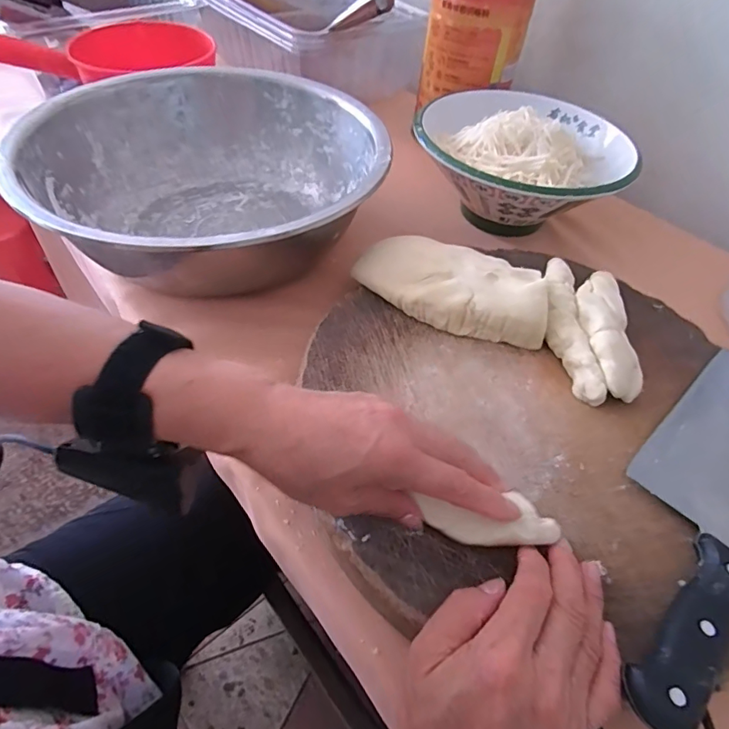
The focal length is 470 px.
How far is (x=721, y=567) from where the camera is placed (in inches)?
10.06

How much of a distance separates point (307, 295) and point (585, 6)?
53.6 centimetres

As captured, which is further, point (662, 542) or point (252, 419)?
point (662, 542)

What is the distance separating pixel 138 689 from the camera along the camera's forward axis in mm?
338

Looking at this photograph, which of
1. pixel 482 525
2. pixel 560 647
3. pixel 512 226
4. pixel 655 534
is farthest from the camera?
pixel 512 226

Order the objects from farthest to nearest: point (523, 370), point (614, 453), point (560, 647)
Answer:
1. point (523, 370)
2. point (614, 453)
3. point (560, 647)

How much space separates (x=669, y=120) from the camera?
581 mm

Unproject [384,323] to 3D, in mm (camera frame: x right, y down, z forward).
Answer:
(16, -34, 385)

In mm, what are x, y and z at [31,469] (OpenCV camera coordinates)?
(-770, 244, 1077)

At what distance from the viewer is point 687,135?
1.882 ft

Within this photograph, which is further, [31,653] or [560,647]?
[31,653]

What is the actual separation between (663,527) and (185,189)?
1.903 ft

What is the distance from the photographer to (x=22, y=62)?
1.819 ft

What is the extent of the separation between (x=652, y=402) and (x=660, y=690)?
0.631ft

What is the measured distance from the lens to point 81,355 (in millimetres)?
225

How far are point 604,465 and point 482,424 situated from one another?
0.273 feet

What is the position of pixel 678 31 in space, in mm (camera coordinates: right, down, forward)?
(366, -388, 542)

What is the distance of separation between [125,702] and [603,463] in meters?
0.371

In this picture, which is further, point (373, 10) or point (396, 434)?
point (373, 10)

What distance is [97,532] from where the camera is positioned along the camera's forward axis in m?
0.415

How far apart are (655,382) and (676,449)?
6.3cm

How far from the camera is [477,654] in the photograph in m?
0.212

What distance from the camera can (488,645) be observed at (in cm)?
21.2
